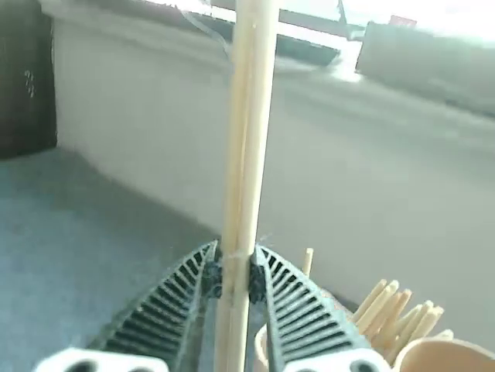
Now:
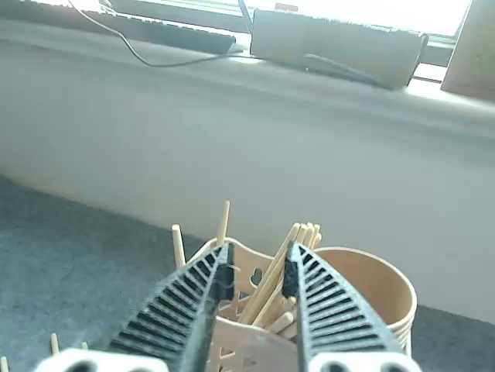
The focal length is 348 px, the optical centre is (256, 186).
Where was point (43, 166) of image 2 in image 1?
[124, 159]
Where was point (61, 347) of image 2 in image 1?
hidden
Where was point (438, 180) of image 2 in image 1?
out of view
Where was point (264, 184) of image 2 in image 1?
[346, 212]
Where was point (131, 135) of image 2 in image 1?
[211, 140]
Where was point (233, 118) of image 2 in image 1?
[321, 137]
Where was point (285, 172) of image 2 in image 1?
[372, 203]
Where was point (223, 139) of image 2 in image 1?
[307, 158]
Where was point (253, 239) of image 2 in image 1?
[323, 268]
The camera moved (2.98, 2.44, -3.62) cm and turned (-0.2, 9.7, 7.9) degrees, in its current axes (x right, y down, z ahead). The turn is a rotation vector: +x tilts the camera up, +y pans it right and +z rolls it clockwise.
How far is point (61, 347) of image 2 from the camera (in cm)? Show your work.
Same point in image 1: hidden, so can't triangulate
Depth by eye ≈ 35.2 cm
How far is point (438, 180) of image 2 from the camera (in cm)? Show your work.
Same point in image 1: out of view, so can't triangulate
Depth by eye ≈ 41.6 cm
